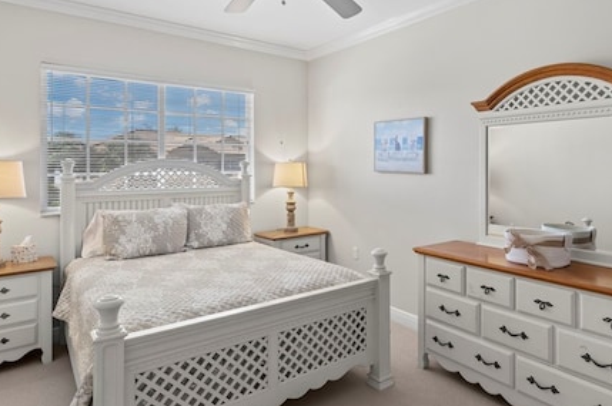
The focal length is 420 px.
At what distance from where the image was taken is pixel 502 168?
2.82 metres

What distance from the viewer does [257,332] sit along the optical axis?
2.35 meters

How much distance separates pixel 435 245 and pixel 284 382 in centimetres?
140

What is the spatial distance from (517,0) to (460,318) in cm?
223

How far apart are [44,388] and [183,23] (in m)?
3.14

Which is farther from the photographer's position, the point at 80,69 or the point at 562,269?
the point at 80,69

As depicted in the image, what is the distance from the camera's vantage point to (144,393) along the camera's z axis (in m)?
2.08

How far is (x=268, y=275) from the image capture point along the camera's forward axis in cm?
280

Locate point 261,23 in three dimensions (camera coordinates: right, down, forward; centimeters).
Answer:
(-40, -171, 401)

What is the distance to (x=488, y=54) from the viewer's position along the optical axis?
2.94 m

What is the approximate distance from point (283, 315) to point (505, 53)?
2.35m

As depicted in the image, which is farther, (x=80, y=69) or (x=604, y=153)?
(x=80, y=69)

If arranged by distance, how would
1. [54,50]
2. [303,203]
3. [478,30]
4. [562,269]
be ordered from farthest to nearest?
[303,203] → [54,50] → [478,30] → [562,269]

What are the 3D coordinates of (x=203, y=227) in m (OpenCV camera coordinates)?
(-0.86, 0.20, 3.83)

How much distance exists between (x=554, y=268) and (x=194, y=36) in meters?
3.81

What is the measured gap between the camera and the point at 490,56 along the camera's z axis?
9.63ft

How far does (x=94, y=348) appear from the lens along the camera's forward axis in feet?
6.30

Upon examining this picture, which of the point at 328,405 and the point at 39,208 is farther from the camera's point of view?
the point at 39,208

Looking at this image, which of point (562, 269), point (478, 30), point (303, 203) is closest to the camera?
point (562, 269)

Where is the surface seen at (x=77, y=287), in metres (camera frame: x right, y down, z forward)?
(-1.42, 0.52, 2.94)

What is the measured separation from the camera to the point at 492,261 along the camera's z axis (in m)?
2.47

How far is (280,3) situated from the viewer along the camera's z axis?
349cm

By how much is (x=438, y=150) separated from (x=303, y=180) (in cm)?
169
